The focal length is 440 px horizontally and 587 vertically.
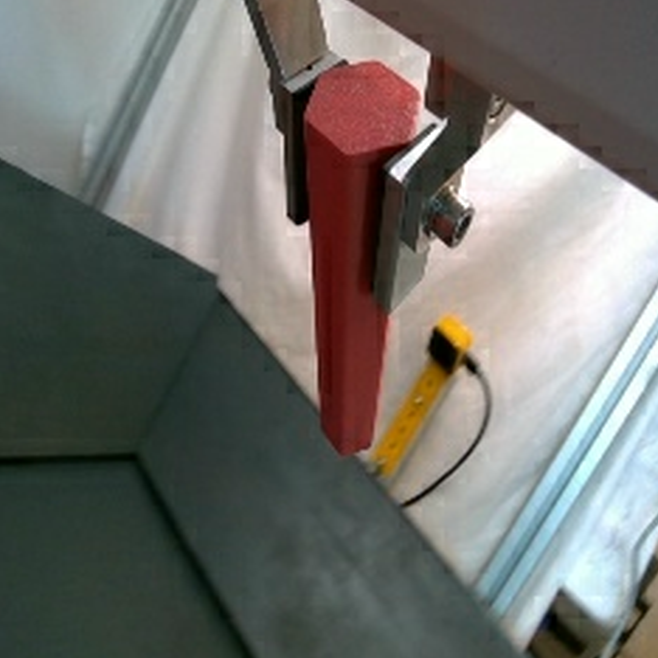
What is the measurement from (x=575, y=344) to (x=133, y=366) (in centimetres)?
54.7

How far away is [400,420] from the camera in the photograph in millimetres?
590

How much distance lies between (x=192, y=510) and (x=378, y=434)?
0.268 metres

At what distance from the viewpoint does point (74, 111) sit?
0.918m

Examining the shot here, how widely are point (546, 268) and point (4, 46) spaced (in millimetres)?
962

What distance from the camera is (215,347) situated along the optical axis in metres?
0.608

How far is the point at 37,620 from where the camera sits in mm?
318

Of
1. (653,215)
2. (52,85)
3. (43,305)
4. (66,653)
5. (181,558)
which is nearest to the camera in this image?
(66,653)

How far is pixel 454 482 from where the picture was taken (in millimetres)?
591

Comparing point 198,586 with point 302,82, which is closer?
point 302,82

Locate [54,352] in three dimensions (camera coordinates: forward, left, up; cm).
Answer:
(43.3, 27.4, -1.8)

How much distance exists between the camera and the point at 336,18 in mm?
764

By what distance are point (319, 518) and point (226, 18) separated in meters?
0.757

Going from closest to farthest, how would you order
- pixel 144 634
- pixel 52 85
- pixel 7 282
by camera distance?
pixel 144 634
pixel 7 282
pixel 52 85

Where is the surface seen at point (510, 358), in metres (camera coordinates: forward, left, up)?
(0.588, -0.242, -0.030)

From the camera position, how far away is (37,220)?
0.429 metres

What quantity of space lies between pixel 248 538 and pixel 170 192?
1.930 ft

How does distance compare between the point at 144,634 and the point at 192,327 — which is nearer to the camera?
the point at 144,634

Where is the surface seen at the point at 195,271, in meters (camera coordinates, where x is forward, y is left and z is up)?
(0.626, 0.191, 0.062)

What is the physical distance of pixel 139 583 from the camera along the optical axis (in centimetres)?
40.0

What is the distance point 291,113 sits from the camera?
0.429ft

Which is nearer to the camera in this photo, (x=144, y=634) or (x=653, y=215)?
(x=144, y=634)
